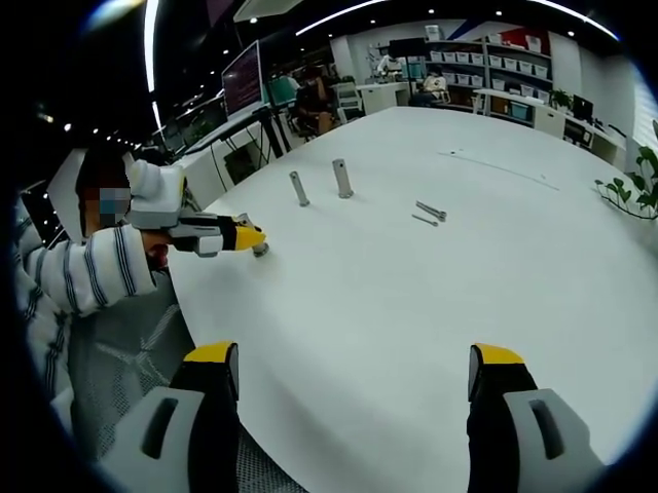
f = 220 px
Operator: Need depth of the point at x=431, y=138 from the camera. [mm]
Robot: approx. 506 millimeters
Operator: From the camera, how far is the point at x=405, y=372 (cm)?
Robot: approx. 15.7 centimeters
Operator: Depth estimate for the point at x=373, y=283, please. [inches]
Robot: approx. 9.0 inches
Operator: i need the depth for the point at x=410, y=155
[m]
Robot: approx. 0.438 meters
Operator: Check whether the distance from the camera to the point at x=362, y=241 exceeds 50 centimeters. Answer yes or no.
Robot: no
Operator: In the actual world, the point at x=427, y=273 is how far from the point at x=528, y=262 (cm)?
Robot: approx. 13.7 centimeters
